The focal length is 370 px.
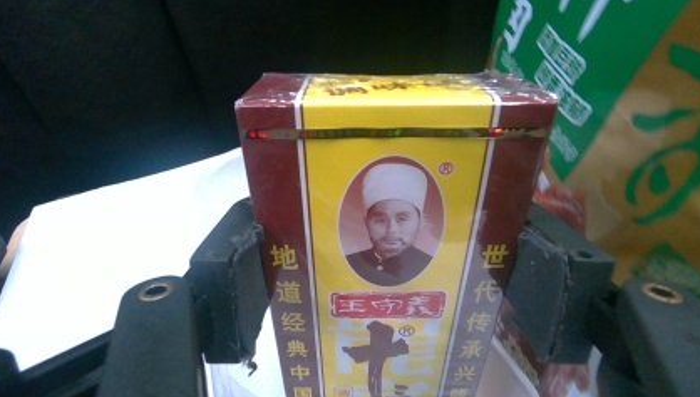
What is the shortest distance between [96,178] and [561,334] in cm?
121.6

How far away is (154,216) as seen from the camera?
0.289 meters

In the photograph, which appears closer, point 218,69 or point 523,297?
point 523,297

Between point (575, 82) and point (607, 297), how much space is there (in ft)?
0.205

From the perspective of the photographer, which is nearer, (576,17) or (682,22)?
(682,22)

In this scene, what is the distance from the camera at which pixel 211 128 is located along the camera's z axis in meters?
1.110

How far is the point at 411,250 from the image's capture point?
8.3 cm

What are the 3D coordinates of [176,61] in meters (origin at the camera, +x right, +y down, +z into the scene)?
(-0.464, -0.368, 0.970)

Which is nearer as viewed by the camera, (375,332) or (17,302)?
(375,332)

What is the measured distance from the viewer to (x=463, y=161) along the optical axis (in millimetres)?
73

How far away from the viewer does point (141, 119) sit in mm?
996

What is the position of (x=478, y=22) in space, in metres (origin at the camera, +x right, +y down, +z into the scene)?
(0.466, -0.640, 1.320)

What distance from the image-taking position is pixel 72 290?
0.779ft

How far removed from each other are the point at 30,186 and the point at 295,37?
0.820 metres

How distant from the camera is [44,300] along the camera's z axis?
0.766 ft

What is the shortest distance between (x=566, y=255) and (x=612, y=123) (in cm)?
4.3

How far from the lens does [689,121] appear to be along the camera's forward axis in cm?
7.3

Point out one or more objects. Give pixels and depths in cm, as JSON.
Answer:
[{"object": "box", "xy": [389, 250], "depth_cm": 8.3}]
